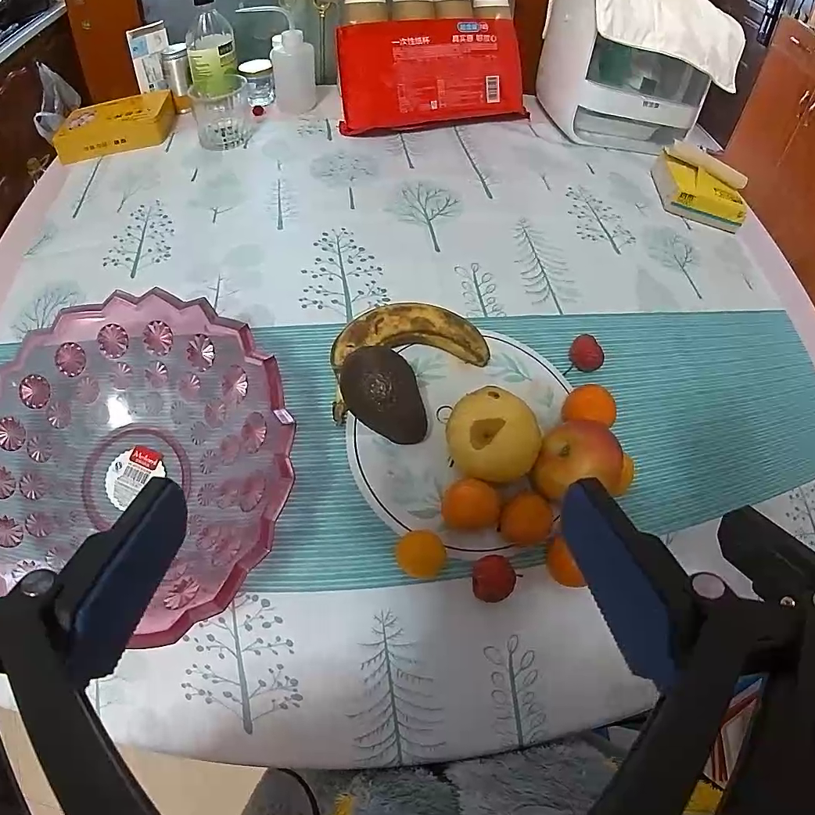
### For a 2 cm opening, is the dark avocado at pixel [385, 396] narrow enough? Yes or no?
No.

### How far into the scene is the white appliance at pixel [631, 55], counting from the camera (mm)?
513 mm.

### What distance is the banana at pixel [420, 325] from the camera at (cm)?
40.6 cm.

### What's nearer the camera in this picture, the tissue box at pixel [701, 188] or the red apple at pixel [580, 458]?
The red apple.

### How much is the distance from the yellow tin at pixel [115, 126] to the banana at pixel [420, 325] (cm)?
54.5 cm.

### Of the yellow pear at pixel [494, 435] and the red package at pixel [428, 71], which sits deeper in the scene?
The red package.

